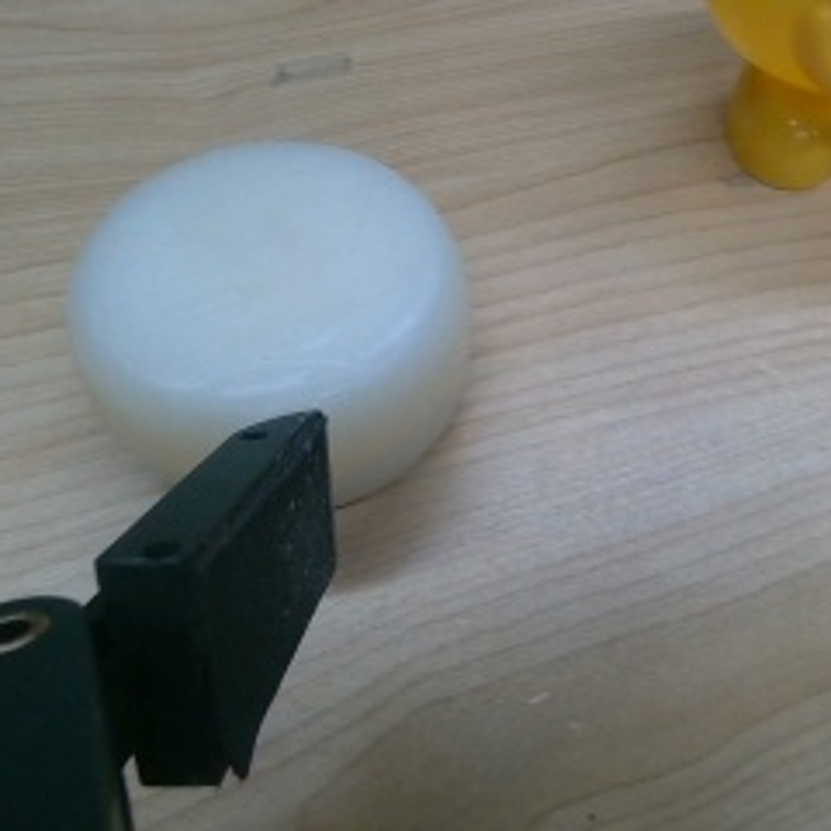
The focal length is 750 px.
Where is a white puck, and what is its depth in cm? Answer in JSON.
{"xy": [268, 320], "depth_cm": 11.5}
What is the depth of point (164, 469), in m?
0.120
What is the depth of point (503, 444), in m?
0.150
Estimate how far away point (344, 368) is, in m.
0.114
